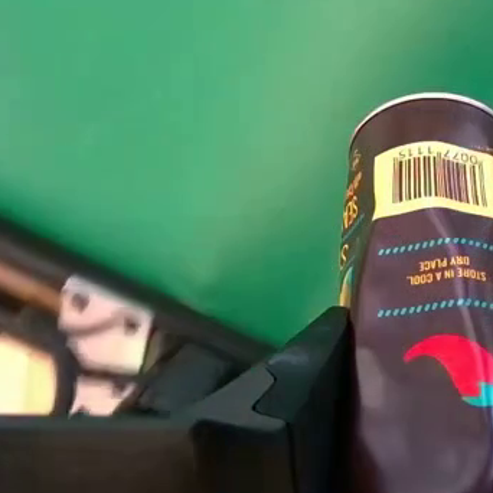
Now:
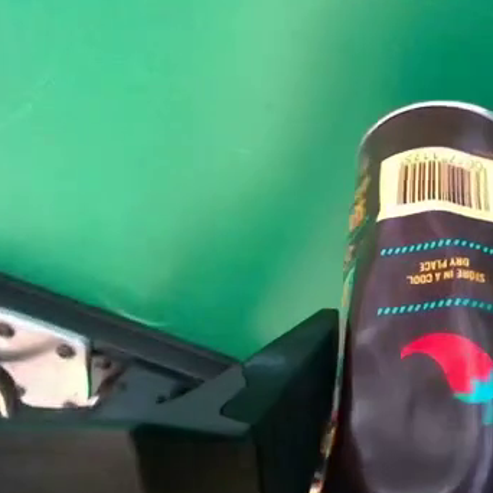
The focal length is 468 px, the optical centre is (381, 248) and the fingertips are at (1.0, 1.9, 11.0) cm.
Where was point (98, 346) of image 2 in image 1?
[158, 324]
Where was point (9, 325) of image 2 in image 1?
[83, 299]
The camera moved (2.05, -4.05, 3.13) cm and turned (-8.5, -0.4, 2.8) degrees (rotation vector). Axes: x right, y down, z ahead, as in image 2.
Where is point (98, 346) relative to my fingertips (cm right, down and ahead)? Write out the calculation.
In image 1: (158, 324)
Lens distortion: small
Without the rotation = (158, 324) rotated by (8.5, 0.4, -2.8) degrees = (167, 264)
Parallax in y = 264 - 346 = -82 px
Pixels from centre = 264 - 248 = 16 px
Depth = (focal length × move down - pixels from centre × move ahead) / parallax = (468 × (-4.05) - 16 × 3.13) / (-82) = (-1895.4 - 50.08) / (-82) = -1945.48 / (-82) = 23.7 cm
Right of the camera ≈ -14.5 cm
Down from the camera ≈ 5.1 cm
Offset = (right, down, depth) - fingertips = (-14.5, 5.1, 23.7) - (1.0, 1.9, 11.0) = (-15.5, 3.2, 12.7) cm
Between the fingers? no
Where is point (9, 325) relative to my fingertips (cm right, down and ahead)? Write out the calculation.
In image 1: (83, 299)
Lens distortion: small
Without the rotation = (83, 299) rotated by (8.5, 0.4, -2.8) degrees = (91, 244)
Parallax in x = 91 - 9 = 82 px
Pixels from centre = 91 - 381 = -290 px
Depth = (focal length × move right - pixels from centre × move ahead) / parallax = (468 × 2.05 - (-290) × 3.13) / 82 = (959.4 - (-907.7)) / 82 = 1867.1 / 82 = 22.8 cm
Right of the camera ≈ -18.4 cm
Down from the camera ≈ 3.8 cm
Offset = (right, down, depth) - fingertips = (-18.4, 3.8, 22.8) - (1.0, 1.9, 11.0) = (-19.4, 1.9, 11.8) cm
Between the fingers? no
